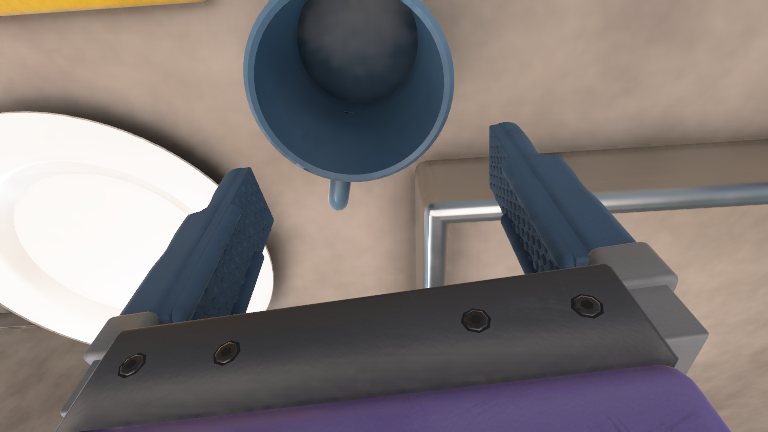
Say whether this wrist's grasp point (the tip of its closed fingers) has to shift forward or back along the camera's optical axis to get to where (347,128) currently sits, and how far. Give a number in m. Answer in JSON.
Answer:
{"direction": "forward", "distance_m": 0.058}

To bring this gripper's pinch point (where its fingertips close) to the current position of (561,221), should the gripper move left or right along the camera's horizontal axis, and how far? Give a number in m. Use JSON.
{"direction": "right", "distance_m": 0.048}

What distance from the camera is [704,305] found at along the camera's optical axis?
38.4 centimetres

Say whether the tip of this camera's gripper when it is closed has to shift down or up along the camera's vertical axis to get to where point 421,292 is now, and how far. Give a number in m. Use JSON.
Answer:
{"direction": "down", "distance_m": 0.031}

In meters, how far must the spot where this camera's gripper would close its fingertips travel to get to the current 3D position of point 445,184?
0.10

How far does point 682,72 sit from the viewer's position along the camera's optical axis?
0.24 meters

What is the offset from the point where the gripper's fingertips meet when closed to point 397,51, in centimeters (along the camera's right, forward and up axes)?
(1.3, 7.1, 8.3)

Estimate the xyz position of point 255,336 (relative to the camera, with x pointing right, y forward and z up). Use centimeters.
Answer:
(-2.3, 6.6, -2.2)

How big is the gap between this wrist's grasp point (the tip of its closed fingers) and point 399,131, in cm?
4.9

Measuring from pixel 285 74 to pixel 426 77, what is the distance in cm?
7.3

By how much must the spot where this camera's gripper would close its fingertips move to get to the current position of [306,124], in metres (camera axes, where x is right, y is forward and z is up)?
(-0.036, 0.038, 0.031)

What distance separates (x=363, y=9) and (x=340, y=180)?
10.8cm

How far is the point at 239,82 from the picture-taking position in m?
0.24

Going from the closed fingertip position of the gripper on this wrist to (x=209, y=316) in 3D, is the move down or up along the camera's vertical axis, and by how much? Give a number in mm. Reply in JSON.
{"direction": "down", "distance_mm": 45}

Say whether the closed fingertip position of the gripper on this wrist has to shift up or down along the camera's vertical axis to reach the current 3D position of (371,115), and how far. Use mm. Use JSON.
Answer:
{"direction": "up", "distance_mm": 45}

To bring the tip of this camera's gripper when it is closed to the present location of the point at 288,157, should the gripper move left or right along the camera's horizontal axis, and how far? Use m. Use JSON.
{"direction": "left", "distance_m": 0.038}

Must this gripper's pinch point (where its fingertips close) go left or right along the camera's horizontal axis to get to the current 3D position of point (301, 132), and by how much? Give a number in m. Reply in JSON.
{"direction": "left", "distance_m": 0.036}

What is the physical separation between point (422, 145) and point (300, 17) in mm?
116

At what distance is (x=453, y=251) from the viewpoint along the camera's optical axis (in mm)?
330

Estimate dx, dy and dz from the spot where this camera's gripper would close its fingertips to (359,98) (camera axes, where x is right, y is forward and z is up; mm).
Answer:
(-12, 87, 60)
